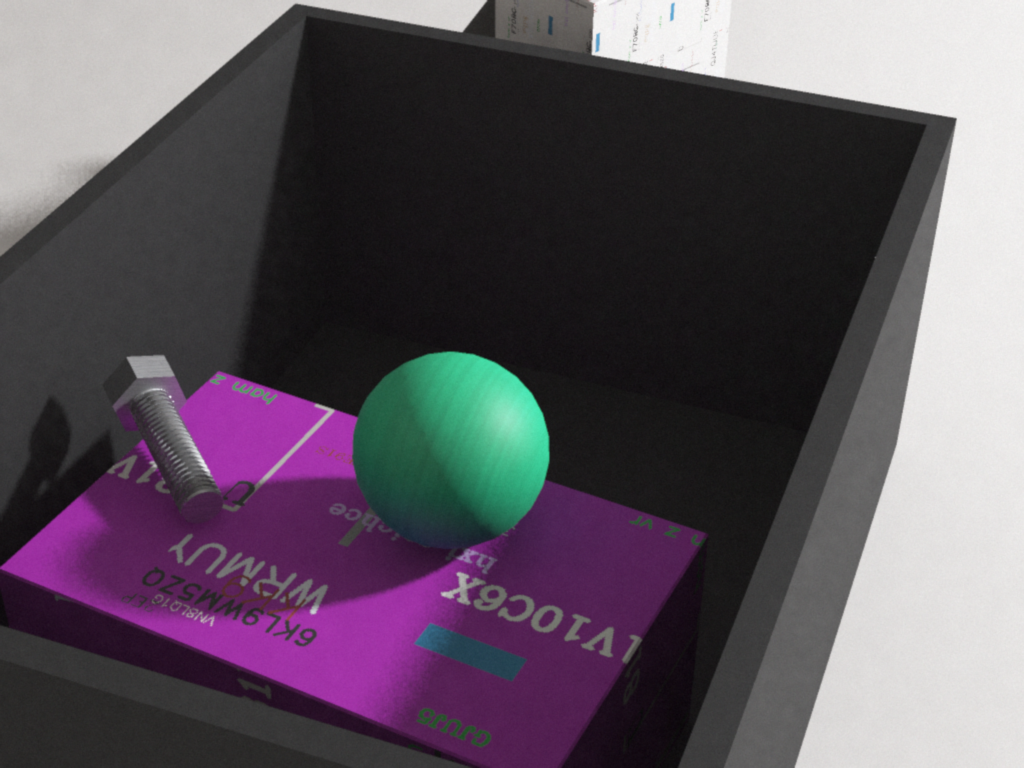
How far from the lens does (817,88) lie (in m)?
1.09

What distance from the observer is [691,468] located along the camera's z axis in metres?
0.78

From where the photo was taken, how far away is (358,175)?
0.81 metres

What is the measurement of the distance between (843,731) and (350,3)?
70.8 centimetres

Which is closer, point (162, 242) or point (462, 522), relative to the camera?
point (462, 522)

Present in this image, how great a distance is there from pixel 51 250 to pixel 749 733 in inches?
12.30

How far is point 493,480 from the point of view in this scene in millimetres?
552

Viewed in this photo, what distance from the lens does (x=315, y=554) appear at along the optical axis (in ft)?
1.93

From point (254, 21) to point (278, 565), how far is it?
666 millimetres

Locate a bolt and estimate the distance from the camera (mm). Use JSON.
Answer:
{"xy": [164, 432], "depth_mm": 612}

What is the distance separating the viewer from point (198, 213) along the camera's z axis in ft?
2.34

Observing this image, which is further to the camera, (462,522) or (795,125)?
(795,125)

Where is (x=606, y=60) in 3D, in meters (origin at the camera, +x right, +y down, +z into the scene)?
(0.041, -0.139, 0.736)

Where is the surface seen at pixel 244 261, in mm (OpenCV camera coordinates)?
(-120, -55, 765)

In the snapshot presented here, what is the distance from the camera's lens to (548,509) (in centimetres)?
60.7

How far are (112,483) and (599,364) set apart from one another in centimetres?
28.1

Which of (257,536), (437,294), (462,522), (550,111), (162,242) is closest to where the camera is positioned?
(462,522)

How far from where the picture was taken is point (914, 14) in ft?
3.89
